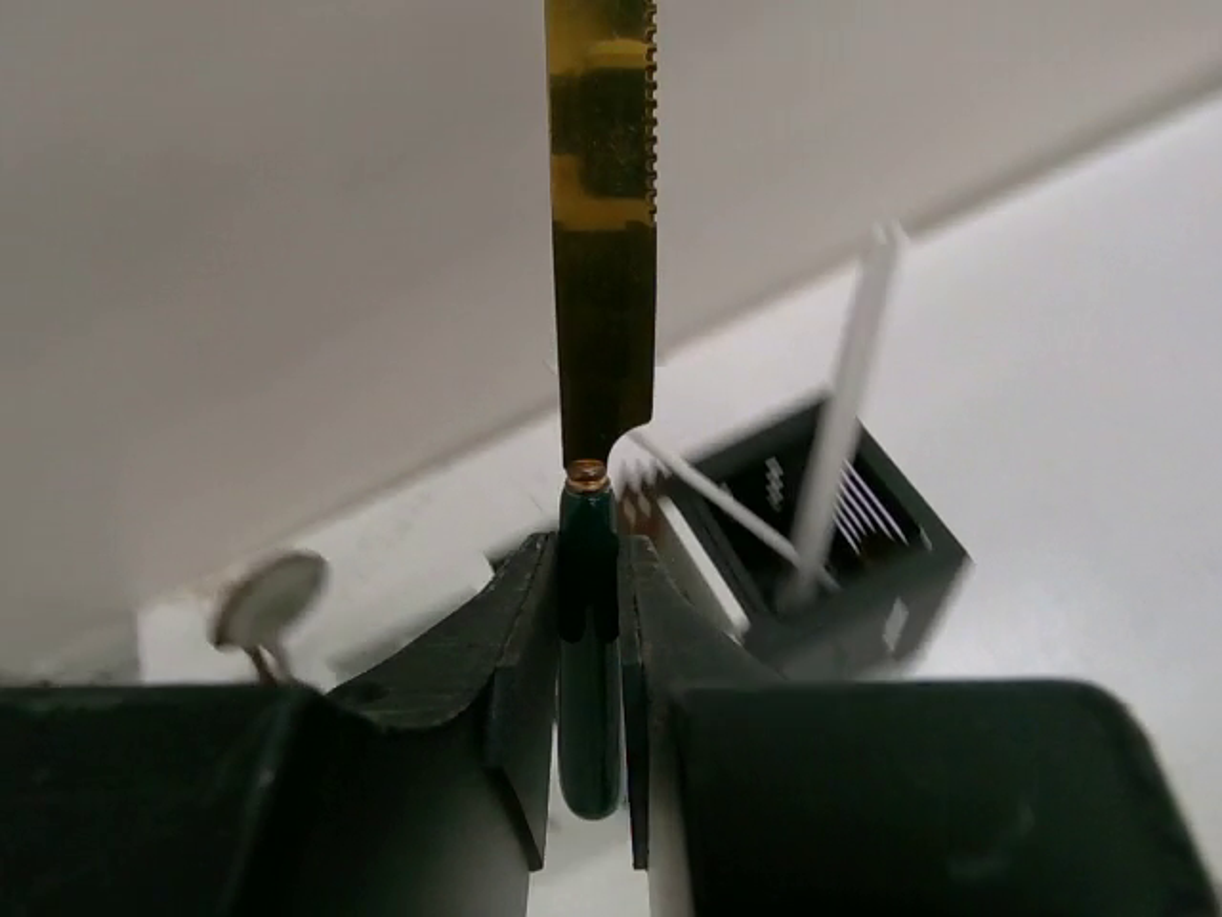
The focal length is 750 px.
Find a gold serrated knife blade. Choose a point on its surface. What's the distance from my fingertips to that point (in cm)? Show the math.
Where the fingertips would meet: at (587, 550), depth ≈ 14.9 cm
Gold serrated knife blade: at (600, 39), depth ≈ 9.8 cm
Forward = object depth - fingertip depth = 9.8 - 14.9 = -5.1 cm
Right of the fingertips ≈ 0.4 cm
Down from the fingertips ≈ -7.3 cm
Distance = √(forward² + right² + down²) = √((-5.1)² + 0.4² + (-7.3)²) = 8.9 cm
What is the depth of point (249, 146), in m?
0.331
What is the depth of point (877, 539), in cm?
35.9
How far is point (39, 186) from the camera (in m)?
0.307
